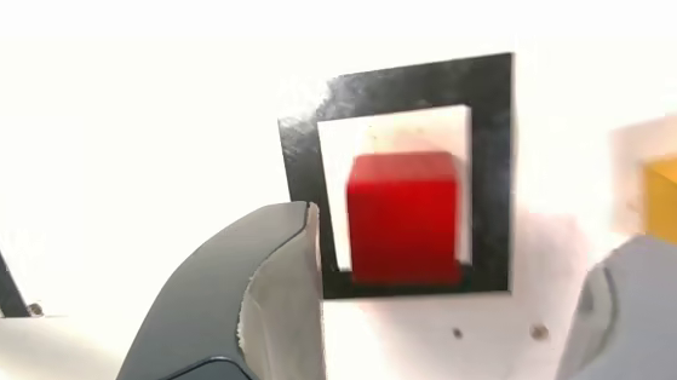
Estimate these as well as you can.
> I need the width of the red cube seen at (401, 194).
A) 39 mm B) 82 mm C) 172 mm
A)
> What's the length of the vector from the red cube seen at (401, 194) to the yellow solid-coloured cube seen at (672, 179)?
A) 67 mm B) 99 mm C) 46 mm D) 145 mm
B)
